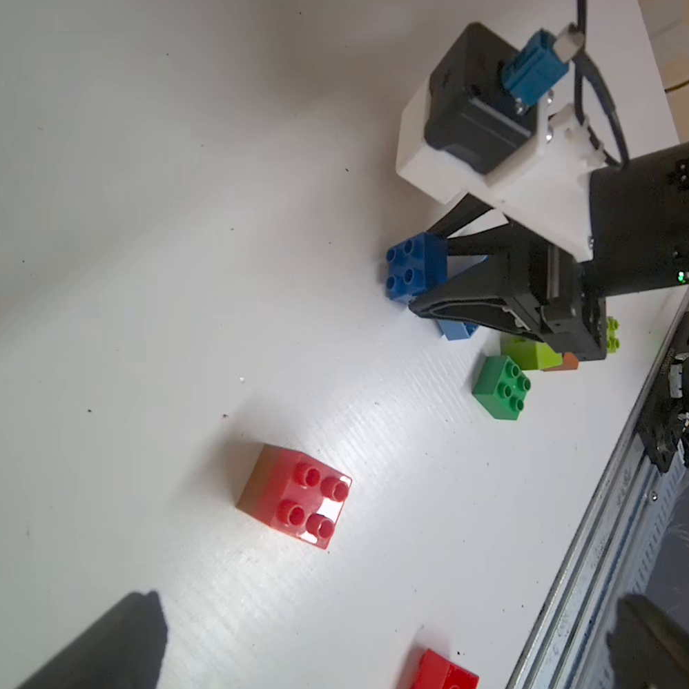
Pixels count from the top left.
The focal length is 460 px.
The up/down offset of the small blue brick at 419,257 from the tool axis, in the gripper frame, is 1.3 cm up.
